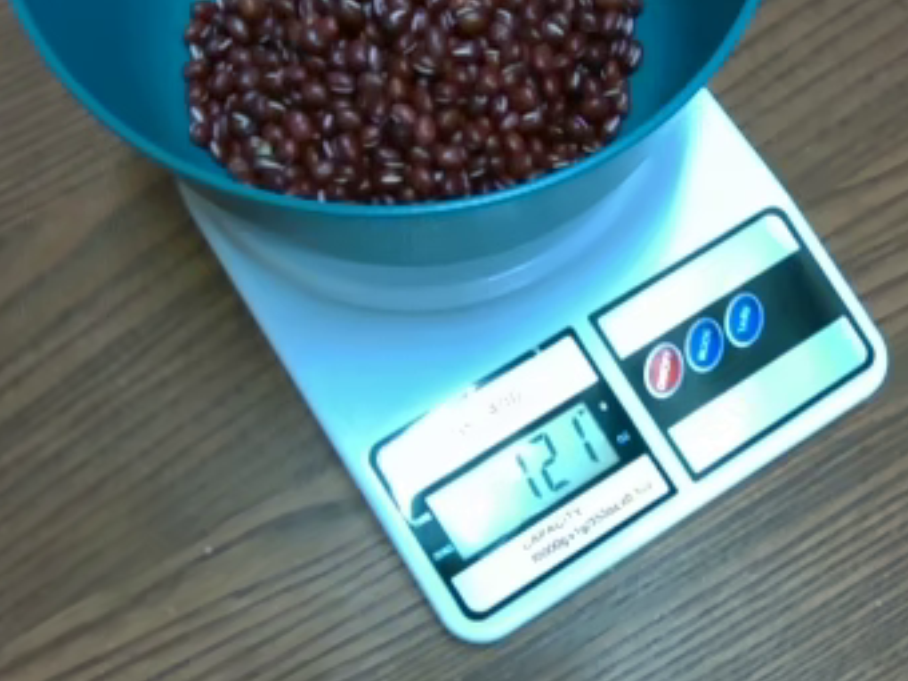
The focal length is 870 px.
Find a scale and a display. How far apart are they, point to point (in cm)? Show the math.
Scale: pixel (618, 361), depth ≈ 24.5 cm
Display: pixel (559, 458), depth ≈ 24.0 cm
Offset in the image plane ≈ 3.2 cm
Depth offset = 24.5 - 24.0 = 0.5 cm
Distance = √(offset in the image plane² + depth offset²) = √(3.2² + 0.5²) = 3.2 cm
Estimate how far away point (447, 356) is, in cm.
24.2
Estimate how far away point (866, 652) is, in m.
0.25
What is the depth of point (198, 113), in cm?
22.4
